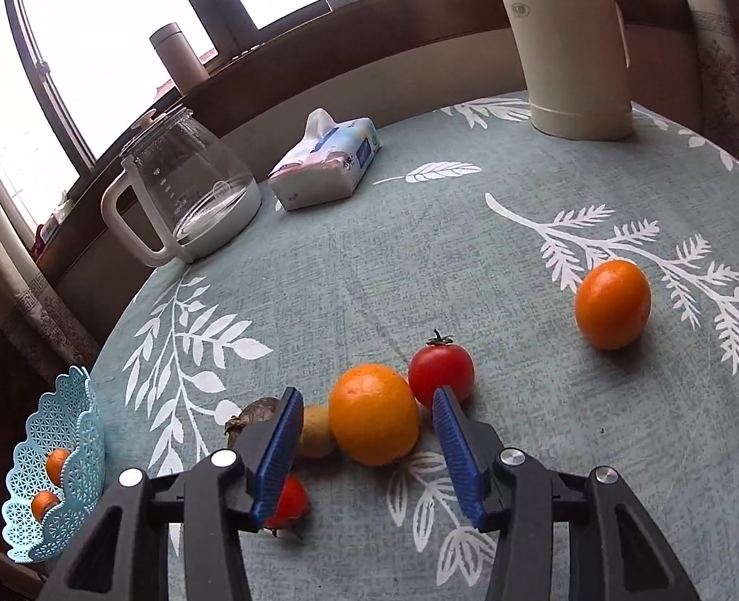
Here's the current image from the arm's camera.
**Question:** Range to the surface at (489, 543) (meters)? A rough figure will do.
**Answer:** About 0.09m.

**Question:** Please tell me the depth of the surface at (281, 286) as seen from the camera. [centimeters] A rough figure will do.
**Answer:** About 26cm.

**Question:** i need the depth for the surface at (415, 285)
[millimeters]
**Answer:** About 202mm.

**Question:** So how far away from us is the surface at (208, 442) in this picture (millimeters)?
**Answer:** About 177mm.

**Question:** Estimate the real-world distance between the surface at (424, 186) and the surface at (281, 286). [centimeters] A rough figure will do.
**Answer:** About 15cm.

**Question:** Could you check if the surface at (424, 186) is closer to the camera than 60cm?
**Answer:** Yes.

